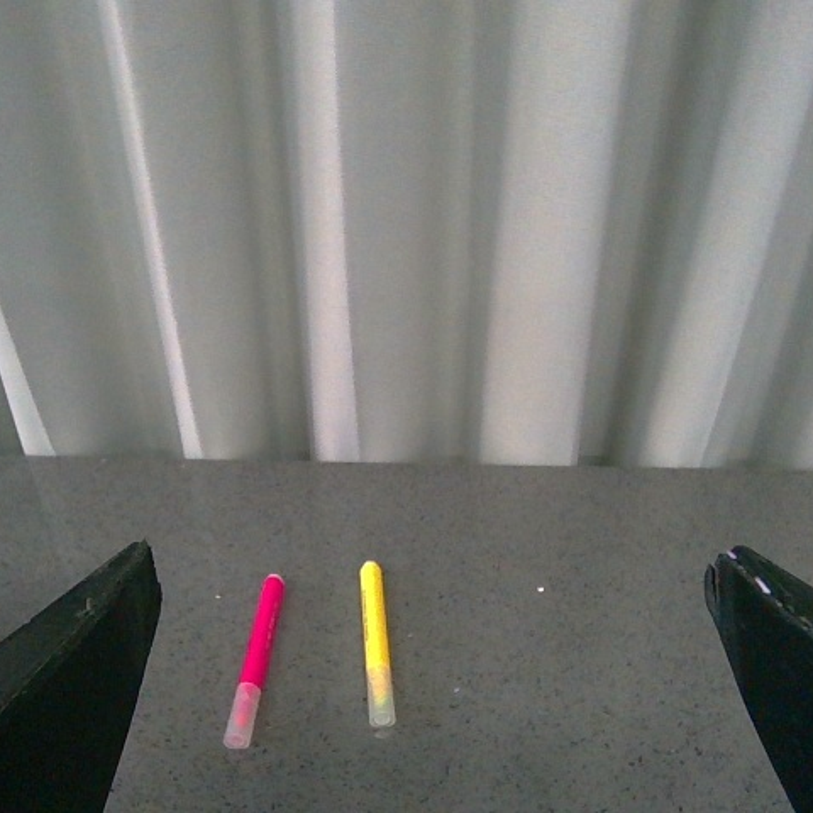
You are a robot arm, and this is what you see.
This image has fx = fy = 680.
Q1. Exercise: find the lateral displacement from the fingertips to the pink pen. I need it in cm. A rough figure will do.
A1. Around 8 cm to the left.

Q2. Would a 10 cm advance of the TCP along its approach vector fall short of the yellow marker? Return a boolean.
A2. true

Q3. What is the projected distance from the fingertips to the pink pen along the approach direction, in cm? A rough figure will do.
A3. About 22 cm, forward only.

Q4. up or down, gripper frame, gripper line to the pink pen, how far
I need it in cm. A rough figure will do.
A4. Target offset 28 cm down.

